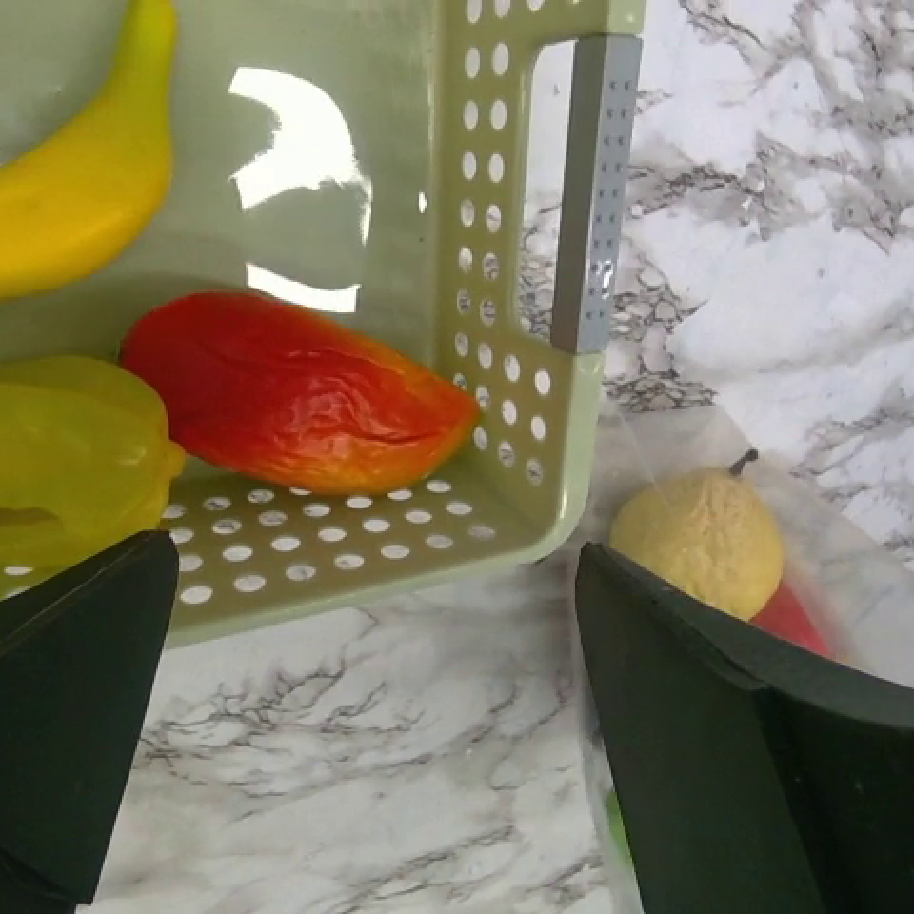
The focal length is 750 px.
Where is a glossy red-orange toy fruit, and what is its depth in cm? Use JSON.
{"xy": [284, 398], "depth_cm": 21.2}
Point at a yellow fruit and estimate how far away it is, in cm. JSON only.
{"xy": [25, 227], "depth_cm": 18.3}
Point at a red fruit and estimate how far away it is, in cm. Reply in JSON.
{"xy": [783, 617], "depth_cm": 31.8}
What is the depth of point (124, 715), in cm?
12.3
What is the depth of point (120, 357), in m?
0.211
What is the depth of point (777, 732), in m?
0.069
